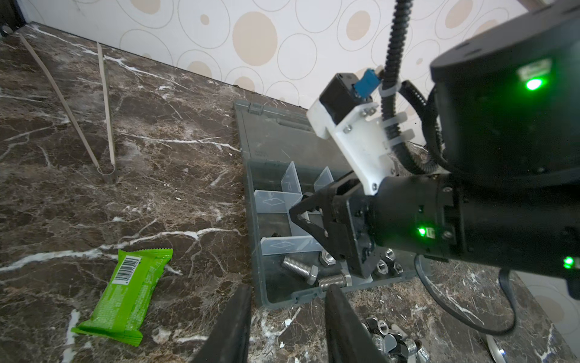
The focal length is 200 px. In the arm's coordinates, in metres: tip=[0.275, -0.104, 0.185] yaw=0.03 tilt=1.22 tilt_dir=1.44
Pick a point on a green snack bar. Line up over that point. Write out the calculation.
Green snack bar: pixel (125, 289)
Where the gripper would land: (219, 342)
Offset right in the picture ≈ -0.099 m
Offset up in the picture ≈ 0.034 m
Picture right, in the arm's axes = (cos(yaw), sin(yaw)) = (cos(0.03), sin(0.03)) = (1.000, 0.030)
Picture up, in the arm's axes = (-sin(yaw), cos(yaw)) = (-0.030, 1.000)
Move = offset right * picture right + offset up * picture up = -0.099 * (1.000, 0.030) + 0.034 * (-0.030, 1.000) = (-0.100, 0.031) m
New position = tip + move = (0.275, -0.104) + (-0.100, 0.031) = (0.175, -0.073) m
Length of the move = sqrt((-0.100)^2 + 0.031^2) = 0.105 m
Already lined up (within 0.02 m)? 0.105 >= 0.02, so no
